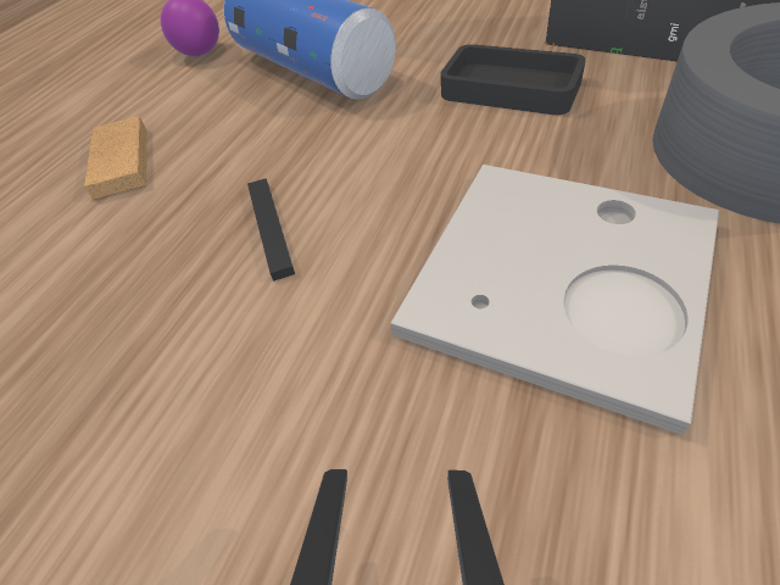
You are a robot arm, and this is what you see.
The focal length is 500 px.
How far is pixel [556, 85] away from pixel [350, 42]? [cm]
13 centimetres
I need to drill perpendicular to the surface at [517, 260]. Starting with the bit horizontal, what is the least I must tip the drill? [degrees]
90 deg
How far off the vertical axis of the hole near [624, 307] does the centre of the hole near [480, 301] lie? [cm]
5 centimetres
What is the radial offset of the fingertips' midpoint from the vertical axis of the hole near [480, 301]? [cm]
8 centimetres
